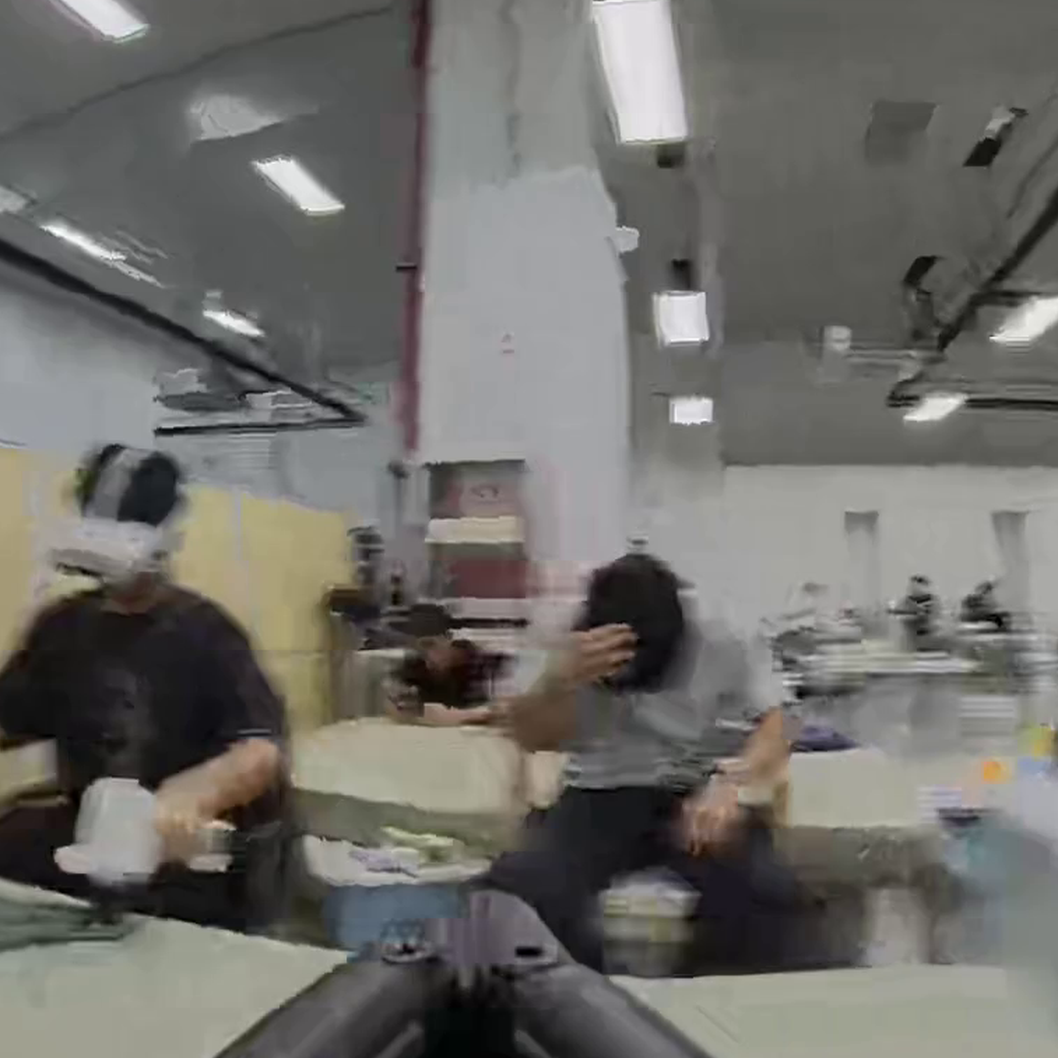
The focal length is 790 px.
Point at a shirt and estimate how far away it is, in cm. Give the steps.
Location: (660, 735)
Edges: (566, 776), (762, 665)
Apparent size = √((762 − 566)² + (776 − 665)²) = 225 px
Physical size ≈ 45.1 cm
Depth = focal length × physical size / apparent size = 790 × 45.1 / 225 = 158.4 cm
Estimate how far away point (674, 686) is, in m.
1.524
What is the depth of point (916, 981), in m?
0.826
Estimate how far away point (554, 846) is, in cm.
136.3
